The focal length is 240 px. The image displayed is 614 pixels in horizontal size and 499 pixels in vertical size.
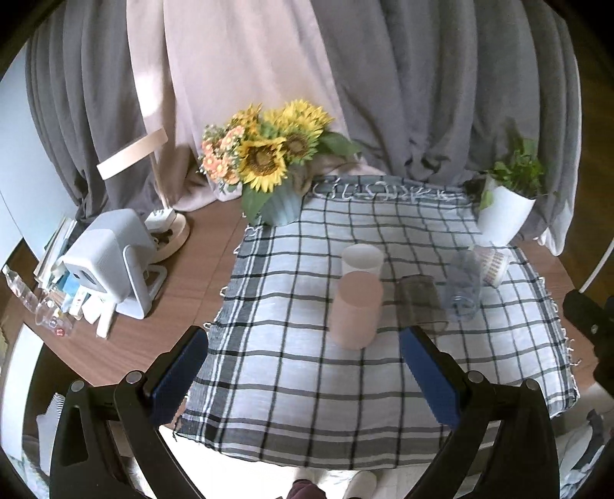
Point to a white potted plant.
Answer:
[507, 209]

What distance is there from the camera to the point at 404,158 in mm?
518

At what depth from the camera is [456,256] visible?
40.3 cm

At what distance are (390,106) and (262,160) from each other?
0.313m

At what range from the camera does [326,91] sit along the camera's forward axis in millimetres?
439

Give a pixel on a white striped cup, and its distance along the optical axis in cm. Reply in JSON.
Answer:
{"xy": [493, 262], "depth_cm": 33.8}

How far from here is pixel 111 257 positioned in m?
0.296

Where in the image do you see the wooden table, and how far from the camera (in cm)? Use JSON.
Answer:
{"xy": [203, 268], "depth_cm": 47.5}

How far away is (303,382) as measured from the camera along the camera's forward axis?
29.8 cm

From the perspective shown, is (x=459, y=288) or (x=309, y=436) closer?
(x=309, y=436)

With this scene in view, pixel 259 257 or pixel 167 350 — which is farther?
pixel 259 257

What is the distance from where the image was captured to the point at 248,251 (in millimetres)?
490

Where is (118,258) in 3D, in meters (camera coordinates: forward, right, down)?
(0.312, -0.317, -0.003)

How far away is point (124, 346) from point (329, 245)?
473 mm

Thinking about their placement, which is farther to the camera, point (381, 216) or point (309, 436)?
point (381, 216)

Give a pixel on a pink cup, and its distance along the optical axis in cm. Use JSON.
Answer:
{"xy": [355, 309], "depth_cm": 26.2}

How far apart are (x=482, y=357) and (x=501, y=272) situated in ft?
0.538

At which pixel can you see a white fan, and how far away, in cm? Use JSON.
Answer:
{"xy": [109, 260], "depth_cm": 29.3}

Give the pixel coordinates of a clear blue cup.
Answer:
[462,286]

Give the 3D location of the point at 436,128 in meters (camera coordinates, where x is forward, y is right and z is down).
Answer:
(0.442, 0.320, -0.322)

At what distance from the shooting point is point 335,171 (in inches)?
23.69

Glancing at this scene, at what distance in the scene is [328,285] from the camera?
412 millimetres

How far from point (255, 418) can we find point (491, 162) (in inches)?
31.38
